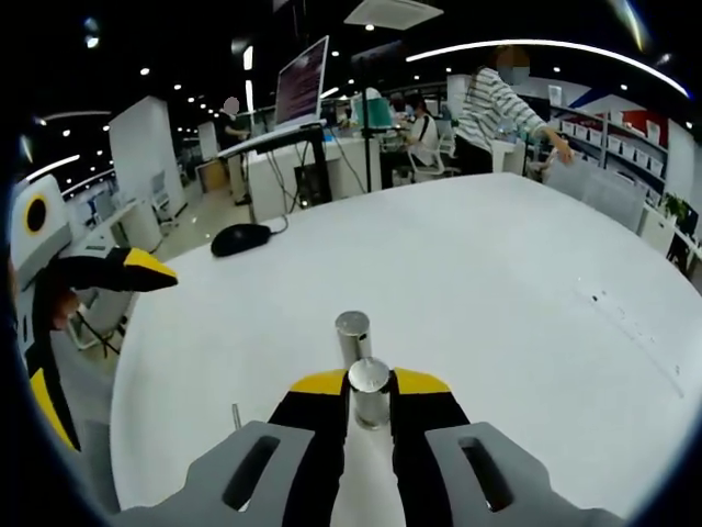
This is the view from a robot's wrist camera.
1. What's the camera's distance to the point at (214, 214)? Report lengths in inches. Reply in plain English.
The camera is separated from the point at (214, 214) by 115.8 in.
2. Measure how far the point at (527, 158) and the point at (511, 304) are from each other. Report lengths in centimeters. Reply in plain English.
The distance of the point at (527, 158) from the point at (511, 304) is about 403.8 cm.
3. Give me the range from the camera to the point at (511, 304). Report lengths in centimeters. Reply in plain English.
The point at (511, 304) lies at roughly 21.0 cm from the camera.
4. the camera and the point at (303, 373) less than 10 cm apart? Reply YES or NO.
NO
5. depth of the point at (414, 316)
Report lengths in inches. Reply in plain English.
From where the picture was taken, the point at (414, 316) is about 8.4 in away.
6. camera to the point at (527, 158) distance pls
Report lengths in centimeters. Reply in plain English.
Along the camera's viewing axis, the point at (527, 158) is 278.0 cm out.
